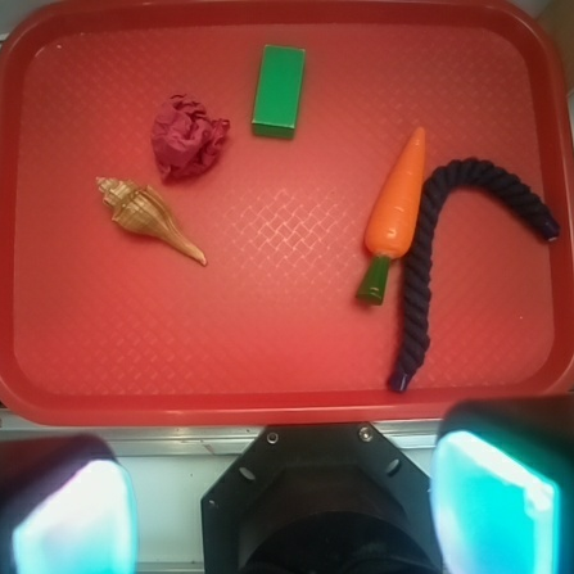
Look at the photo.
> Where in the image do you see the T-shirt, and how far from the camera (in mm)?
can't see any T-shirt
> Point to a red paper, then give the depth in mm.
x=189, y=136, 263 mm
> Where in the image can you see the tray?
x=218, y=360
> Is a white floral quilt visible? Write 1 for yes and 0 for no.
0
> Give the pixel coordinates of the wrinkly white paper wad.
no wrinkly white paper wad in this image
